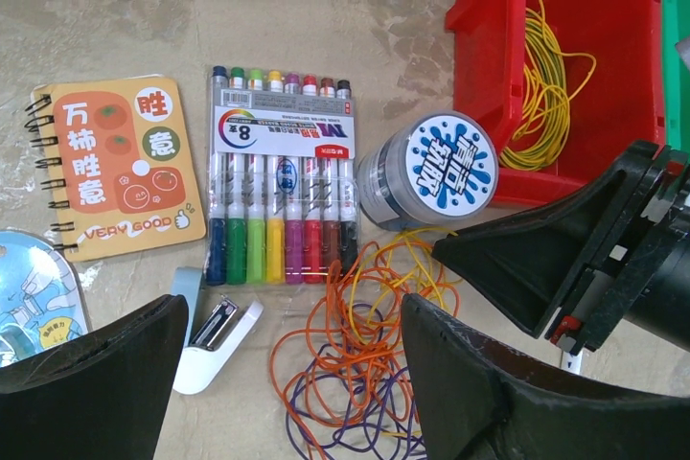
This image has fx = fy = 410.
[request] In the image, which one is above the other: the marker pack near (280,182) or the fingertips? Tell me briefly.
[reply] The marker pack near (280,182) appears above the fingertips in the image.
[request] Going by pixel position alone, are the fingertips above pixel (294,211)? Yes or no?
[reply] No.
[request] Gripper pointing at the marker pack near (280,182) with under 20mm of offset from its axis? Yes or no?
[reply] No.
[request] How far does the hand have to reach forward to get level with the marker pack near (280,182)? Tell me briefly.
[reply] 121mm ahead.
